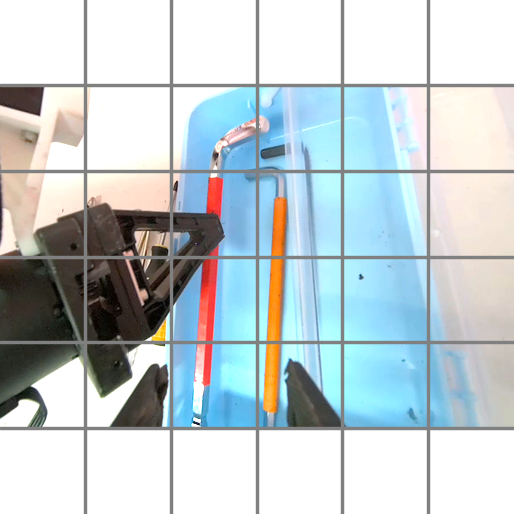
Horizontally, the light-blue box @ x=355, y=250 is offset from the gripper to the right.
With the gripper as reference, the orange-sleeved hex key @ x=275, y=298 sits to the right.
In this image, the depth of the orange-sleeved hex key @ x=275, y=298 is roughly 9.0 in.
